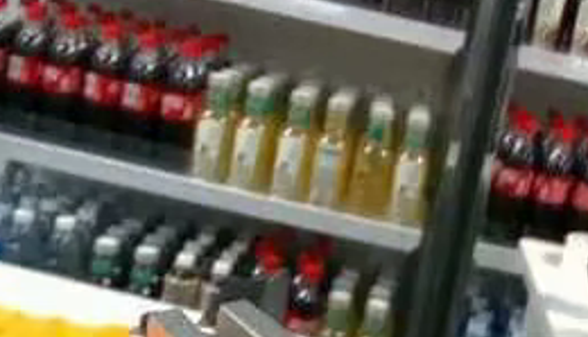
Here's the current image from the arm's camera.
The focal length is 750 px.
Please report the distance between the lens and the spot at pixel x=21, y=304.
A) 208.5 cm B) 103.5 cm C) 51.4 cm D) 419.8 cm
C
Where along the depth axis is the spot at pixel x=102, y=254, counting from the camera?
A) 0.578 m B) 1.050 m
B
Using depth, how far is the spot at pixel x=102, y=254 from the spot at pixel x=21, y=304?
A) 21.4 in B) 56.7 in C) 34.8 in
A
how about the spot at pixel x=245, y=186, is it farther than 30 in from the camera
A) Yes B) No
A
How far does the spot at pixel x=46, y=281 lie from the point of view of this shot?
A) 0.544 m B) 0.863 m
A
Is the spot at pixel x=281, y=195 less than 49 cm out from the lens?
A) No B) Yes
A
